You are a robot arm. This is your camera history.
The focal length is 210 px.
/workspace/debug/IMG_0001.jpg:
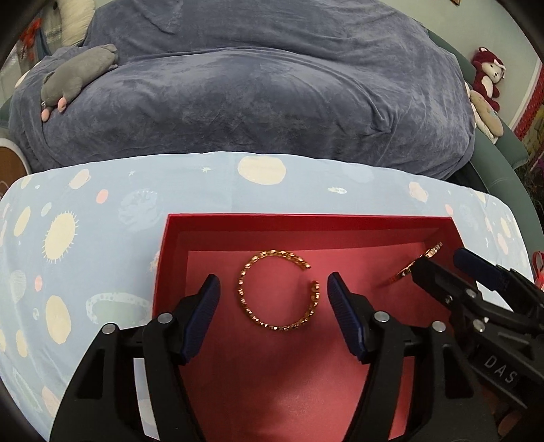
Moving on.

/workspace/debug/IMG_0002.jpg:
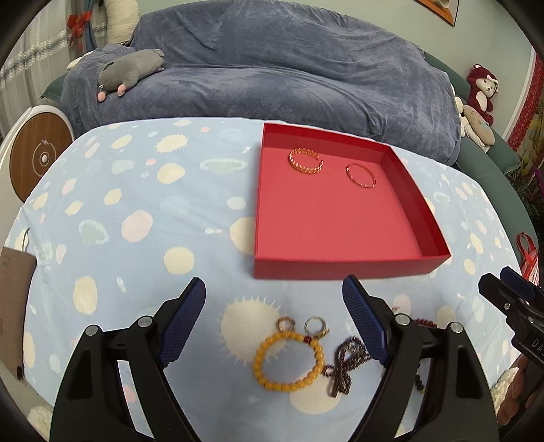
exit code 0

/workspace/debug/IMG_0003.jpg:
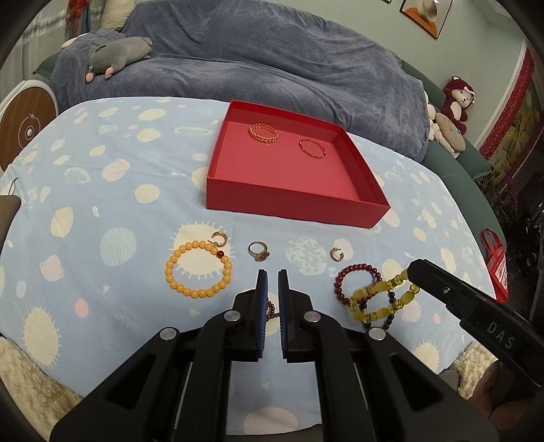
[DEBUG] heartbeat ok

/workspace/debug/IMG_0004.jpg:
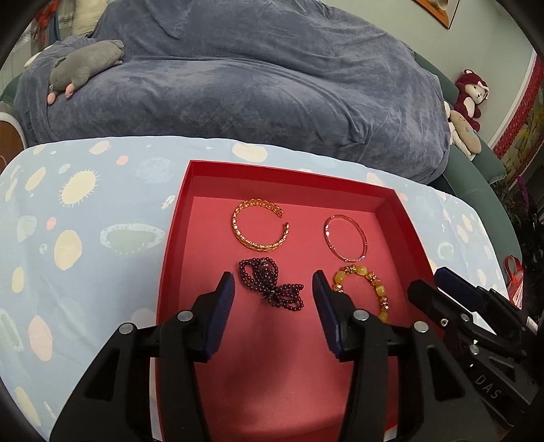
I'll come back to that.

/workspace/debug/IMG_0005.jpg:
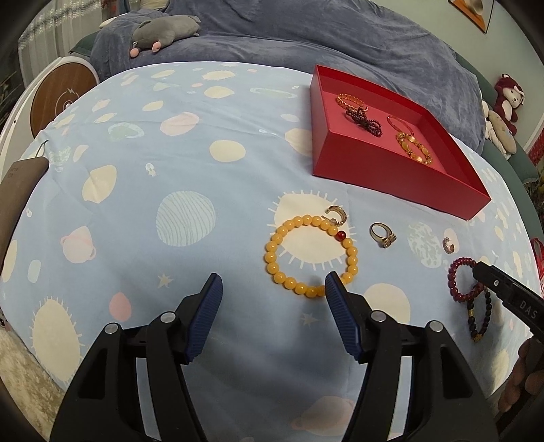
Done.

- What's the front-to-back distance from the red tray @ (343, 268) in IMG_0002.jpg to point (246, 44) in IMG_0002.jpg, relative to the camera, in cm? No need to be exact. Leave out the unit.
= 67
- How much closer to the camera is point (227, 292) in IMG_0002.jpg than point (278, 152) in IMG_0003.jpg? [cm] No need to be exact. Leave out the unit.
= 16
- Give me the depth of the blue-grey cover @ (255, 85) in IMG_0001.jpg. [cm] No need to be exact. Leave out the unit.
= 50
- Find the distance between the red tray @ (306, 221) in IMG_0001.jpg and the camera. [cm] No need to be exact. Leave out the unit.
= 13
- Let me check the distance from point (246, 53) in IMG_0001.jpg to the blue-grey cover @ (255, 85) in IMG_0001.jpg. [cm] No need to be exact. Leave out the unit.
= 25
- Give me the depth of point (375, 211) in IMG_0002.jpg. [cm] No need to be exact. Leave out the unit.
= 29
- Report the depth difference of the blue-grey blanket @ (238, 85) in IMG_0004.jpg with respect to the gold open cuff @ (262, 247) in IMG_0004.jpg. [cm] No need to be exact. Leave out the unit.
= 39
